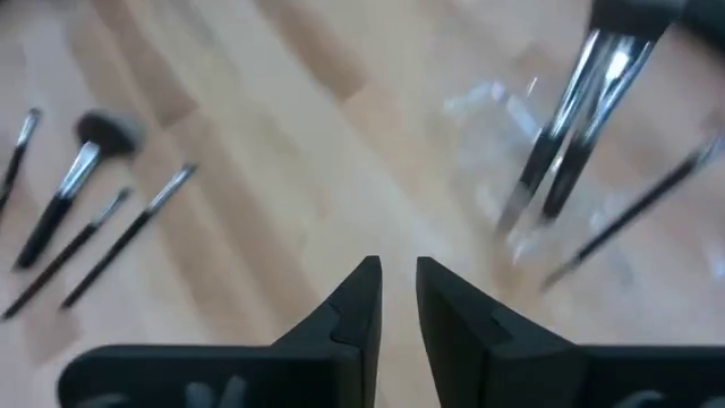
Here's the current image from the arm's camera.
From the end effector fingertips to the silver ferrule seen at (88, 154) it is 13.3in.
